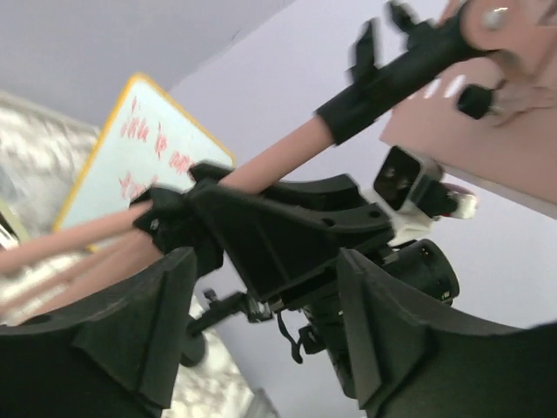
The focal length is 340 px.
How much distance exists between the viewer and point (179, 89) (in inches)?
33.70

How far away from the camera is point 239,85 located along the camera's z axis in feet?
2.720

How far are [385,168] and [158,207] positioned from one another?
0.177 m

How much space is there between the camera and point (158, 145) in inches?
23.14

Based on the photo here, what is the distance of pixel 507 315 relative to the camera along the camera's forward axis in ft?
2.091

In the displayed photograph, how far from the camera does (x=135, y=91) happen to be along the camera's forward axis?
0.510 meters

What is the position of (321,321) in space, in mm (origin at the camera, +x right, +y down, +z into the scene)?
(31, 85, 267)

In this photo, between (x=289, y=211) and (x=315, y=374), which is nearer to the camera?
(x=289, y=211)

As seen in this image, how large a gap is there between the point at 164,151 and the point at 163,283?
21.09 inches

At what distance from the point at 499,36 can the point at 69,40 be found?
659 mm

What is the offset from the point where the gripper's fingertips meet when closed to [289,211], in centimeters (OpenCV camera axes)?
(1.1, -2.0, 5.0)

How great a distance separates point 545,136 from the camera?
0.169m

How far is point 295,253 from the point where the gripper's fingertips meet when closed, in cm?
6.1

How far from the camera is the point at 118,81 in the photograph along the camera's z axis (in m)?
0.732

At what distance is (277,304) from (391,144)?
0.603ft

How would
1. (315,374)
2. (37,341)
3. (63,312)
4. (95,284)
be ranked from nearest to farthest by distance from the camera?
(37,341)
(63,312)
(95,284)
(315,374)

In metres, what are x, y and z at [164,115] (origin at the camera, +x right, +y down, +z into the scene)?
(-0.199, -0.166, 0.576)

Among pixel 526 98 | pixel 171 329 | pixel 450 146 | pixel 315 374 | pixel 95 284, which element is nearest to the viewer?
pixel 171 329

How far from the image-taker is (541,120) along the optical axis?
173 mm

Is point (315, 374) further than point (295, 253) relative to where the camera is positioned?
Yes

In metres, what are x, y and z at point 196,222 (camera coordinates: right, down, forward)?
(-0.047, 0.005, 0.188)

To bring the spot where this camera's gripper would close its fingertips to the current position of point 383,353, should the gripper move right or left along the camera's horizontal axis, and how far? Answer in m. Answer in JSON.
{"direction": "right", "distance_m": 0.035}

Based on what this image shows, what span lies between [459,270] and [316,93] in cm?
49.0

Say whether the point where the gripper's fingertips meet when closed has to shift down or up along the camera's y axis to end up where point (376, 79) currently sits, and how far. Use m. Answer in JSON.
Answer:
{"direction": "up", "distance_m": 0.087}

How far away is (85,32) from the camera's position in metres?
0.581

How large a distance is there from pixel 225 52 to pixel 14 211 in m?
0.585

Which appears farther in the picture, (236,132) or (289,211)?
(236,132)
